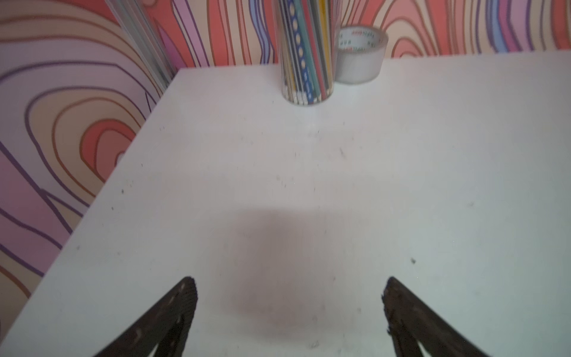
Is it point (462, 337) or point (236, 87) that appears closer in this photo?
point (462, 337)

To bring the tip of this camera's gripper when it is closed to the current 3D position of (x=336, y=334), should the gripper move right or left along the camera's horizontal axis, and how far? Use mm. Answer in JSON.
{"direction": "right", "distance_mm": 39}

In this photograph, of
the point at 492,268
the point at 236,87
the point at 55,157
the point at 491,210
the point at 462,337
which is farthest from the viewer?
the point at 236,87

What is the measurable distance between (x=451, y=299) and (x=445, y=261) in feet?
0.090

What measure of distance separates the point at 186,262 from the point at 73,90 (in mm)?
257

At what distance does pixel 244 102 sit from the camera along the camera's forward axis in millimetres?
315

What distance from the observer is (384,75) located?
0.322 metres

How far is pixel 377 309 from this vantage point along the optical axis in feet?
0.523

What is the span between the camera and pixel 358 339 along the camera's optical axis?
15.1 cm

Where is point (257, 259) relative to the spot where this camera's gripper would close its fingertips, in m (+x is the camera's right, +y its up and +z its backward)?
(-0.026, -0.023, -0.094)

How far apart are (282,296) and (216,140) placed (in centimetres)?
20.3

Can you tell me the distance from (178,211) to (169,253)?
0.143 feet

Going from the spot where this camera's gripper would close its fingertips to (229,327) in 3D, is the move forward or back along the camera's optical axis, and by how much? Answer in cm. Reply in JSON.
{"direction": "forward", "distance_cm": 6.7}

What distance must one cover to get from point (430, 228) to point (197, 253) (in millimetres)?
226

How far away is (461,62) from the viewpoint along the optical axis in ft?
1.064

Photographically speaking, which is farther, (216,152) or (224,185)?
(216,152)

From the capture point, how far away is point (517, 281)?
0.527 ft

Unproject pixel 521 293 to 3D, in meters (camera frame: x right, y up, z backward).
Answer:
(0.185, -0.087, -0.156)

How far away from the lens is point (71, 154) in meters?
0.252

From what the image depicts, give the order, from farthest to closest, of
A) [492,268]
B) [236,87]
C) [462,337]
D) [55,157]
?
[236,87]
[55,157]
[492,268]
[462,337]

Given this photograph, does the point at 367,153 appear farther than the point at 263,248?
Yes

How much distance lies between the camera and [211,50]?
1.226ft

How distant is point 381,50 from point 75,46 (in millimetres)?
411

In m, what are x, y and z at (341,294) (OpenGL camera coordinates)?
(0.047, -0.093, -0.168)

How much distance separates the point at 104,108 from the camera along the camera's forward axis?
0.952 ft

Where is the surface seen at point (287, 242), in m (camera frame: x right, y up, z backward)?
(0.002, -0.061, -0.195)

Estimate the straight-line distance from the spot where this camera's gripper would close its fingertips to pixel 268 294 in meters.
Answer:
0.091
